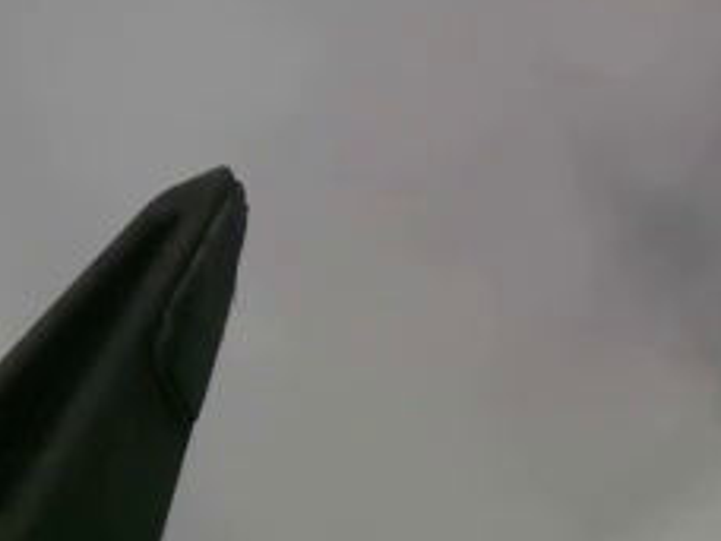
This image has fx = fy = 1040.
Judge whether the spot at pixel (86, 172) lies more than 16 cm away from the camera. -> yes
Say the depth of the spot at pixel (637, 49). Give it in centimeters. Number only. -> 18.8
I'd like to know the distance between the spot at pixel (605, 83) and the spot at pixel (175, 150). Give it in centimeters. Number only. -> 11.6
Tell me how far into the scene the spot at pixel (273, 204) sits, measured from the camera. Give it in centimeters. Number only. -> 26.4
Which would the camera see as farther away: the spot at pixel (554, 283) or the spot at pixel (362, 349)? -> spot at pixel (362, 349)
